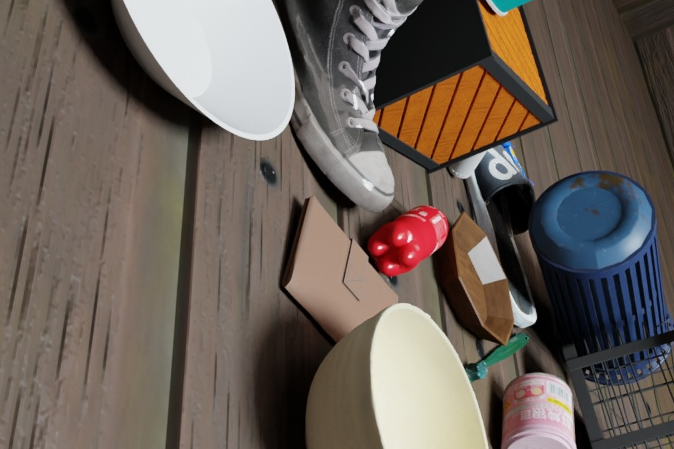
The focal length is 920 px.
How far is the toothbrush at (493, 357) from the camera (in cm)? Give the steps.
Edges: (468, 376), (529, 337)
Real span across the view ≈ 7.1 cm
Span in pixels = √((529 − 468)² + (376 − 337)²) = 72 px
Depth = focal length × real span / span in pixels = 920 × 7.1 / 72 = 90.7 cm
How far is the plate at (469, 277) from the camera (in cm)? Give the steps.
Edges: (453, 224), (506, 342)
Real span across the view ≈ 12.5 cm
Span in pixels = √((506 − 453)² + (342 − 224)²) = 129 px
Depth = focal length × real span / span in pixels = 920 × 12.5 / 129 = 89.1 cm
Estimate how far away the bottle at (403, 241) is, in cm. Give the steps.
Edges: (372, 261), (447, 218)
Real span across the view ≈ 7.3 cm
Span in pixels = √((447 − 372)² + (261 − 218)²) = 86 px
Depth = focal length × real span / span in pixels = 920 × 7.3 / 86 = 78.1 cm
